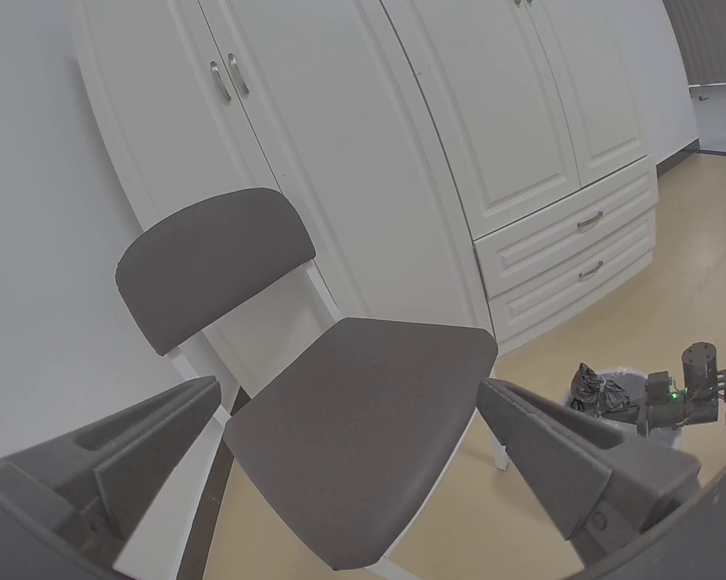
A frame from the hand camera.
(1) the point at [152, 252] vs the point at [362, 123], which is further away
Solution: That would be the point at [362, 123].
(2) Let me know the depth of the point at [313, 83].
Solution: The depth is 52.3 centimeters.
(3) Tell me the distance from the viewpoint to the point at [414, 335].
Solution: The camera is 51.4 centimeters from the point at [414, 335].
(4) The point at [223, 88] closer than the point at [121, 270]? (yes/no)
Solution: no
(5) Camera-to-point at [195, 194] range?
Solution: Estimated at 59.9 centimeters.
